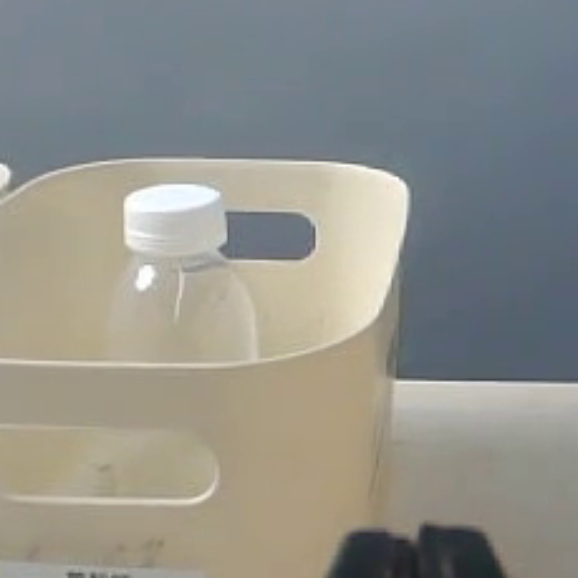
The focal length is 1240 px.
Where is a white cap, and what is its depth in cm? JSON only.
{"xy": [170, 218], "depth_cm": 48.5}
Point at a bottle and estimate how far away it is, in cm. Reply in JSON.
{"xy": [182, 306], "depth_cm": 50.0}
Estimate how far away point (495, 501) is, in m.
0.587
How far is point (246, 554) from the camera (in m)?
0.411
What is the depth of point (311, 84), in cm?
100.4
